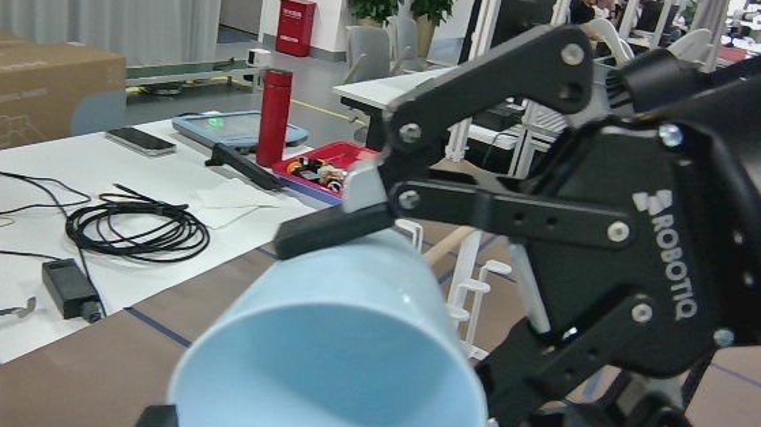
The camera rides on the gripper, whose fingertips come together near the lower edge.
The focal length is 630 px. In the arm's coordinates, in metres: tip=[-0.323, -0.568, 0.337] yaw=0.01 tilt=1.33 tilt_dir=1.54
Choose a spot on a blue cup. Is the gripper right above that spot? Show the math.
Blue cup: pixel (330, 395)
Spot straight below the gripper: (377, 416)
Offset right in the picture ~ -0.006 m
Offset up in the picture ~ 0.050 m
Picture right, in the arm's axes = (cos(yaw), sin(yaw)) = (cos(0.01), sin(0.01)) = (1.000, 0.010)
Picture up, in the arm's axes = (-sin(yaw), cos(yaw)) = (-0.010, 1.000)
Move = offset right * picture right + offset up * picture up = -0.006 * (1.000, 0.010) + 0.050 * (-0.010, 1.000) = (-0.007, 0.050) m
Target = tip + move = (-0.323, -0.568) + (-0.007, 0.050) = (-0.330, -0.518) m
Distance to move = sqrt((-0.007)**2 + 0.050**2) = 0.050 m
Lined up (within 0.02 m)? 0.050 >= 0.02, so no
